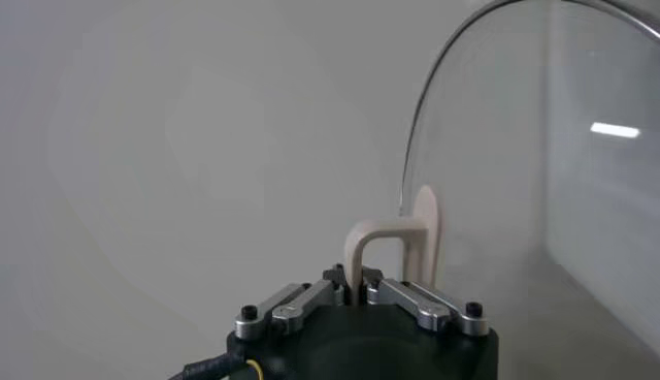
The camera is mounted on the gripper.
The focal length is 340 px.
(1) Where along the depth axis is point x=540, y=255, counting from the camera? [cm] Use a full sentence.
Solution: In camera coordinates, point x=540, y=255 has a depth of 62.6 centimeters.
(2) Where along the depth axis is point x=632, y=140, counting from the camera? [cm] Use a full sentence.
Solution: In camera coordinates, point x=632, y=140 has a depth of 37.9 centimeters.
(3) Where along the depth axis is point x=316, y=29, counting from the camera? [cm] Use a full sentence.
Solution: In camera coordinates, point x=316, y=29 has a depth of 56.4 centimeters.
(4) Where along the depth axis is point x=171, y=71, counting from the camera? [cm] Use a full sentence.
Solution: In camera coordinates, point x=171, y=71 has a depth of 61.7 centimeters.
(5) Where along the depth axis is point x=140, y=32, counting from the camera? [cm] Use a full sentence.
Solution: In camera coordinates, point x=140, y=32 has a depth of 60.7 centimeters.
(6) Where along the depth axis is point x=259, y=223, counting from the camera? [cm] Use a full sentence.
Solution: In camera coordinates, point x=259, y=223 has a depth of 64.8 centimeters.
